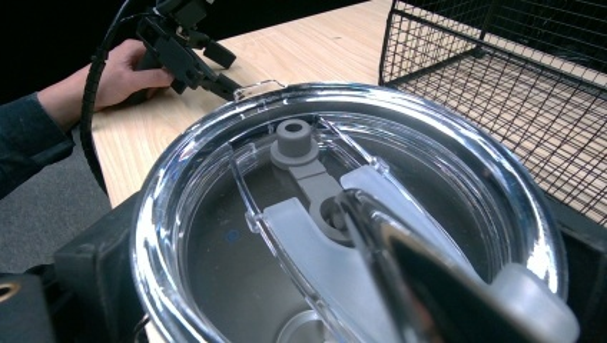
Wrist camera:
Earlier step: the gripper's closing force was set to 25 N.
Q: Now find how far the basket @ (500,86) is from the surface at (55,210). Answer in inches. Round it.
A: 55 in.
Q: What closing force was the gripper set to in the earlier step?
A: 25 N
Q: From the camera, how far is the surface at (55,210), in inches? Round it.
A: 45 in.
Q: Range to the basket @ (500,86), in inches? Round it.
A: 15 in.
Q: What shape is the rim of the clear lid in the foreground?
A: Round
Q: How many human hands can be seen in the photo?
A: There is one human hand visible.
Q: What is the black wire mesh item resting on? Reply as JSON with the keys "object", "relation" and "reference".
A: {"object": "black wire mesh item", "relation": "on", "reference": "wooden table"}
